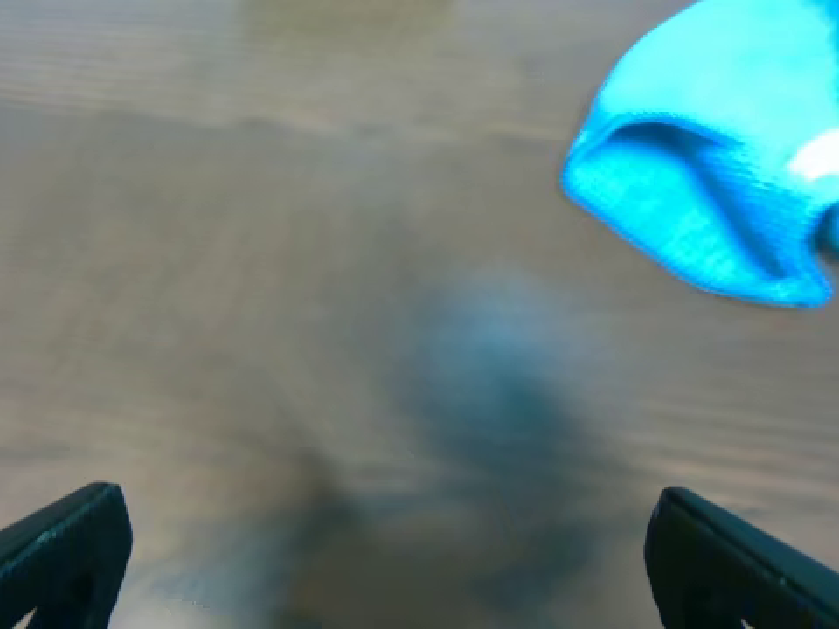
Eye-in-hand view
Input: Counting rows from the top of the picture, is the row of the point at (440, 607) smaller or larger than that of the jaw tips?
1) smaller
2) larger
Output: 2
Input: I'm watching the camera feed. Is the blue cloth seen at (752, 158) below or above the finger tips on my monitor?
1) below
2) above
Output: 2
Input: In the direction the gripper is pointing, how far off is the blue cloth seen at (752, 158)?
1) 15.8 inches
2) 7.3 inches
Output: 2
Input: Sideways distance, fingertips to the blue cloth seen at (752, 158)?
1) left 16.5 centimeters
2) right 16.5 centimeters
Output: 2
